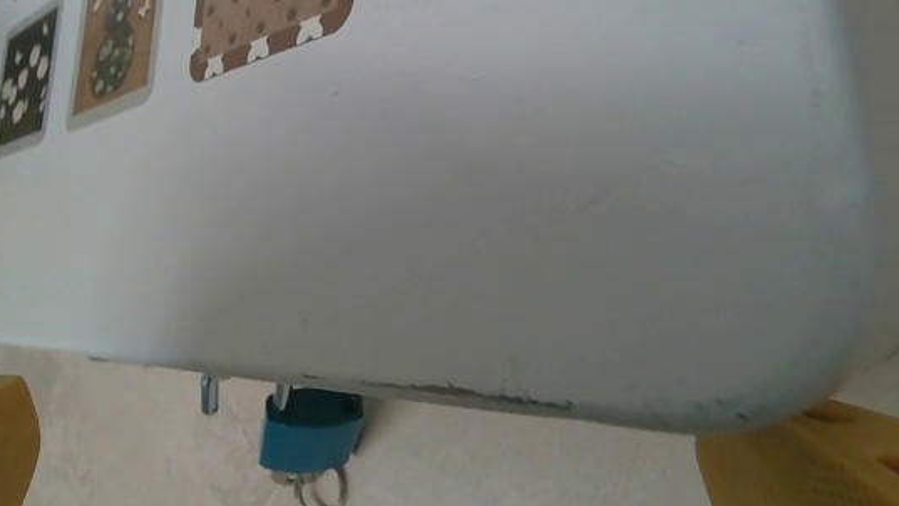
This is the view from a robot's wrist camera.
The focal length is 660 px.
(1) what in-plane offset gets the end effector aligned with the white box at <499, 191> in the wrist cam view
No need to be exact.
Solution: right: 1 cm, then up: 4 cm
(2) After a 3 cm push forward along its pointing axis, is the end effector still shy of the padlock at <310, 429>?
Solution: yes
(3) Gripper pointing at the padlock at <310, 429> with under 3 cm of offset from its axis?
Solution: no
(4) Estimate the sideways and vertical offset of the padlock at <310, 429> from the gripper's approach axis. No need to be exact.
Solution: left: 1 cm, then down: 6 cm
